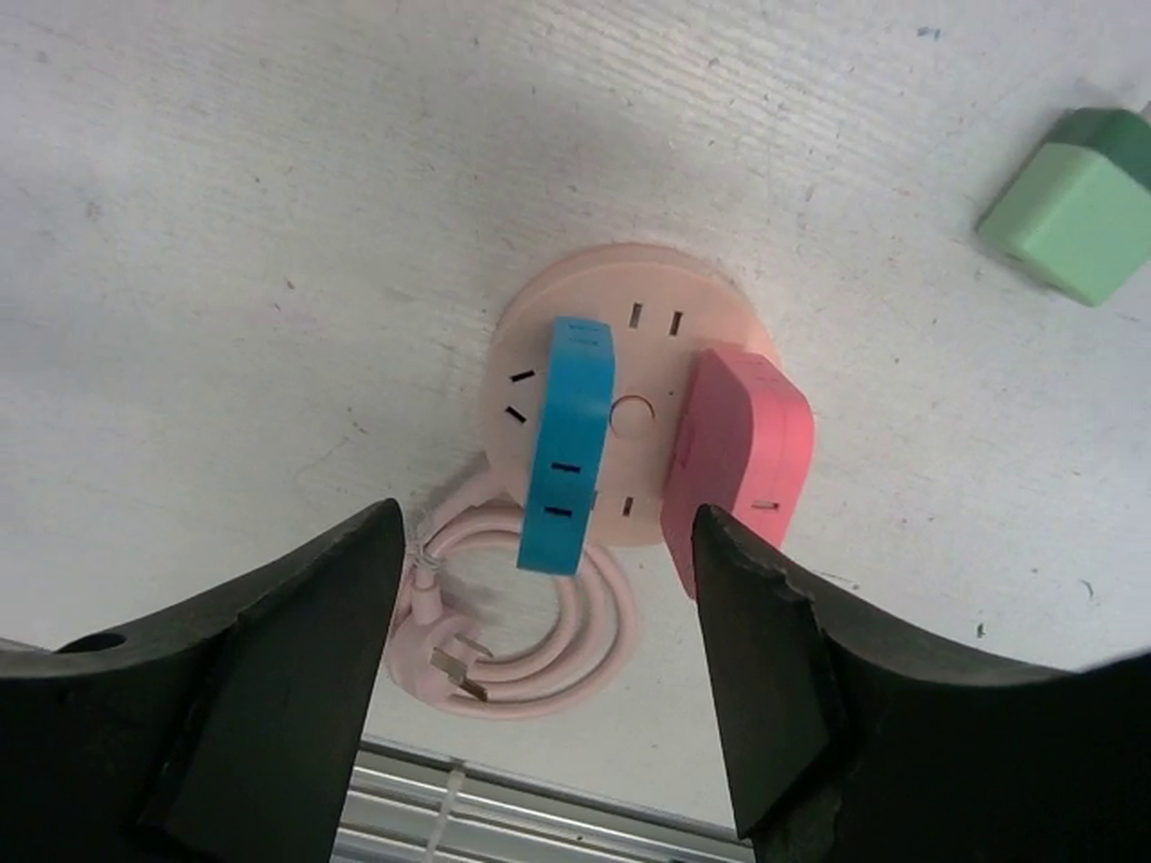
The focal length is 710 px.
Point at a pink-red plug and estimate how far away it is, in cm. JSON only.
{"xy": [741, 457], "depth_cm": 17.5}
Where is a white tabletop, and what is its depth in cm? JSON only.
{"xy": [270, 216], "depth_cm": 23.2}
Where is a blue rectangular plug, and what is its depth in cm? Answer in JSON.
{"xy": [565, 441], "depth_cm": 17.1}
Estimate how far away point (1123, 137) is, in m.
0.196
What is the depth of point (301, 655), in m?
0.096
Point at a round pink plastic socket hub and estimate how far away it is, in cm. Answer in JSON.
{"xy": [630, 288], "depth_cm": 21.3}
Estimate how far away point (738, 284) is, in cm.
24.1
